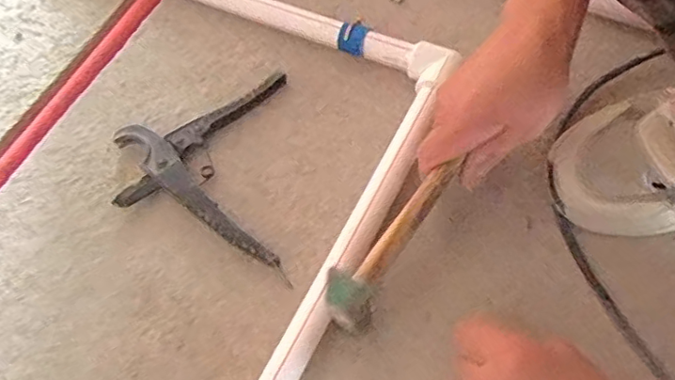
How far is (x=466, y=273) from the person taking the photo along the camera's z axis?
1.447 feet

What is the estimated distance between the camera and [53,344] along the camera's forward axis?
43.0cm

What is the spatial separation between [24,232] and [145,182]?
108 mm

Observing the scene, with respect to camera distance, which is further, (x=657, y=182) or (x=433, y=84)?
(x=433, y=84)

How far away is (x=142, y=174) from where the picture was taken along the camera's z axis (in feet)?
1.58

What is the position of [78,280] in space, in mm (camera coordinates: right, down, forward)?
(-212, 74, 454)

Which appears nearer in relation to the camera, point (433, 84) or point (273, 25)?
point (433, 84)

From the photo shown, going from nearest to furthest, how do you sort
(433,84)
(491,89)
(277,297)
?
(491,89), (277,297), (433,84)

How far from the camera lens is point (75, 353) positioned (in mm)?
426

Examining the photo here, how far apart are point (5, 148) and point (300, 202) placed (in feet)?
0.92

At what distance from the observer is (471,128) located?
0.39m

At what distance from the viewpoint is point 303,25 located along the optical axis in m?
0.55

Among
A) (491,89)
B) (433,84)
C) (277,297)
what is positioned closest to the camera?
(491,89)

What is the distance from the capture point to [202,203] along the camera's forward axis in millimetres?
474

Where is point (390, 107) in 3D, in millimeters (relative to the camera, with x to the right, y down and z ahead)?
(49, -76, 517)

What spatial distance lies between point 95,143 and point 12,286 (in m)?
0.14

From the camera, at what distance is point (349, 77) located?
0.54 meters

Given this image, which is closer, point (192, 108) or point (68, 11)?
point (192, 108)

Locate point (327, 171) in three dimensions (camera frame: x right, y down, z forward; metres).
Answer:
(-0.009, -0.016, 0.490)

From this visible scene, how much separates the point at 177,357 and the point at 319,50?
0.31 m

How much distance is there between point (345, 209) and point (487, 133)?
0.14 m

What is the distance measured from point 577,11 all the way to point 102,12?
18.36 inches

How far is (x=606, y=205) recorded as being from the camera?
0.42 m
